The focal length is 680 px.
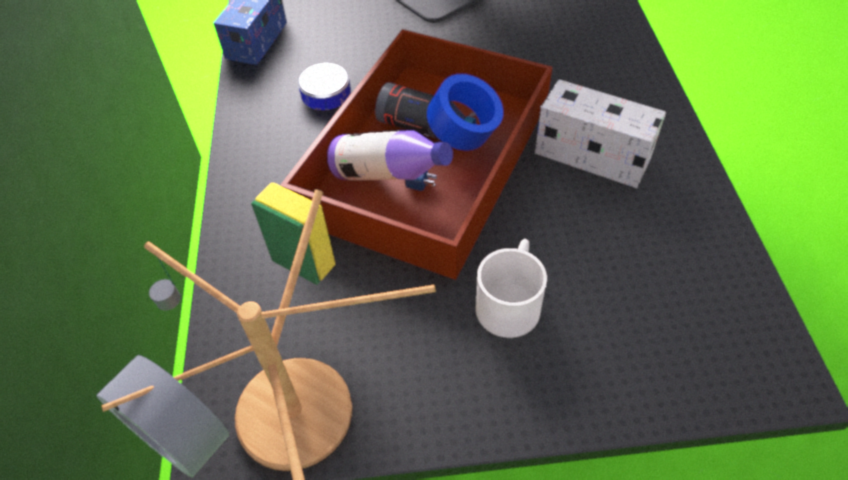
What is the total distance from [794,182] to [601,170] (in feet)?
3.624

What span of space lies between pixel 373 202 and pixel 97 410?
0.614 metres

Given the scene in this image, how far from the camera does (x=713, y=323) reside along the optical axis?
860mm

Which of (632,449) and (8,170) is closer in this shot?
(632,449)

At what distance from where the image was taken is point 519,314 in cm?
81.4

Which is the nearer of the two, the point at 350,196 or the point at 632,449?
the point at 632,449

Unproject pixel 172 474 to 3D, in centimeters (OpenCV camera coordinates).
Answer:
(-28.3, 26.3, 76.6)

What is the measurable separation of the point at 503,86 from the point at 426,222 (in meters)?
0.302

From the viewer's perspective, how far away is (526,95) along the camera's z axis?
1.116 meters

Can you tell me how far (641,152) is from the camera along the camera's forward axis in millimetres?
948

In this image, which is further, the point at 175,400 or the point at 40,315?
the point at 40,315

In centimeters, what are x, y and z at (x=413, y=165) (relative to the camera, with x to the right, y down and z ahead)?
(-1.4, -9.9, 90.3)

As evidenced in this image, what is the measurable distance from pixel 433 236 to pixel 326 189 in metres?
0.230

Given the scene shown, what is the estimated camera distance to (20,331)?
95.3 cm

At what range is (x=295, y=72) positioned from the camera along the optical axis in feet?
3.900

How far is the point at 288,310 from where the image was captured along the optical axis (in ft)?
2.039

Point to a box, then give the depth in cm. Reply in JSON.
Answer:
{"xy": [598, 132], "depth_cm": 95.9}

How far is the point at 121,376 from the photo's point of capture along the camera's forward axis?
618mm
